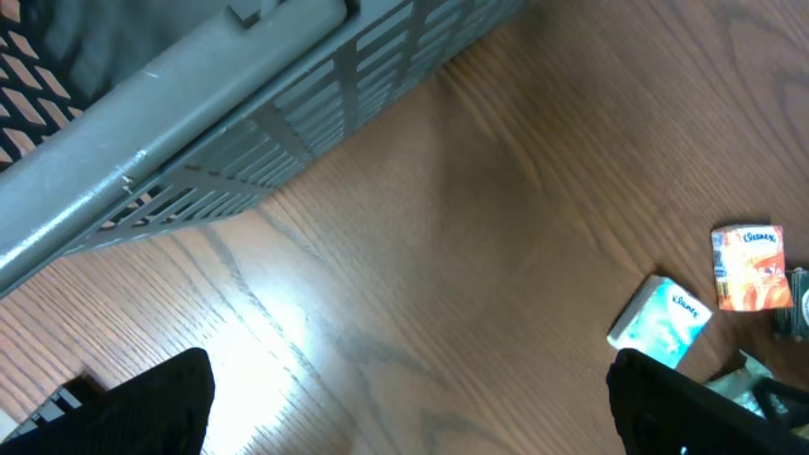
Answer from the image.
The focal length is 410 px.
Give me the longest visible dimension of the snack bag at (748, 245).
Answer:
74 millimeters
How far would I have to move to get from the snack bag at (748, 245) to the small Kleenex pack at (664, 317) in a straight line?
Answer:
100 millimeters
